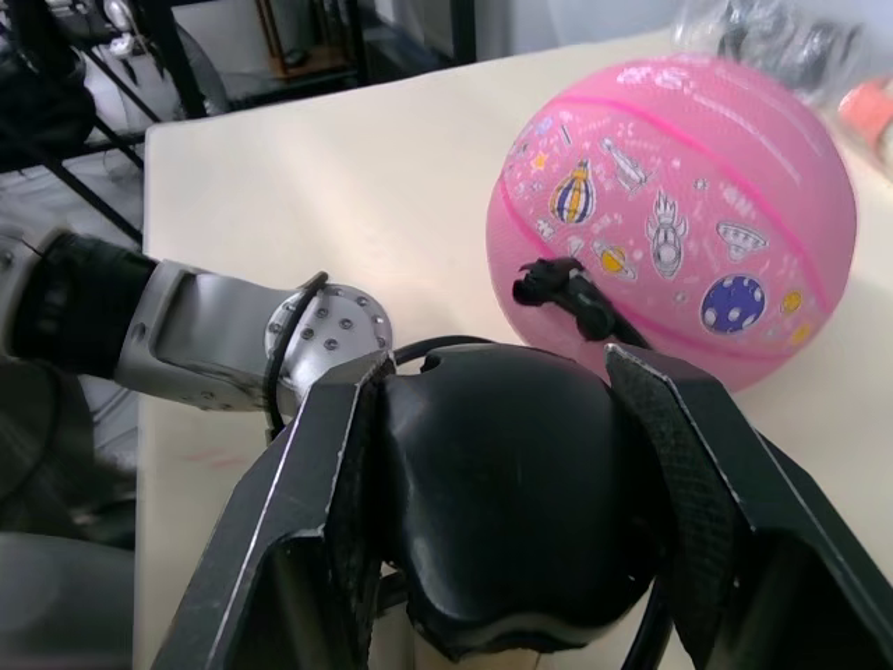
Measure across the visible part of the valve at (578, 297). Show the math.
Actual span ≈ 4.9 cm
Endpoints: (521, 267), (634, 328)
Apparent span = √((634 - 521)² + (328 - 267)²) = 128 px
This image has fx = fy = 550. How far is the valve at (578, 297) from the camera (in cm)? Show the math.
Depth = focal length × actual span / apparent span = 550 × 4.9 / 128 = 21.1 cm
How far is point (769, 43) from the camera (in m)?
0.564
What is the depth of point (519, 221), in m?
0.242
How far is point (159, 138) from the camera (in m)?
0.655
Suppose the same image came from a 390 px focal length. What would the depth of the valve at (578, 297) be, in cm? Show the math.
Depth = focal length × actual span / apparent span = 390 × 4.9 / 128 = 14.9 cm
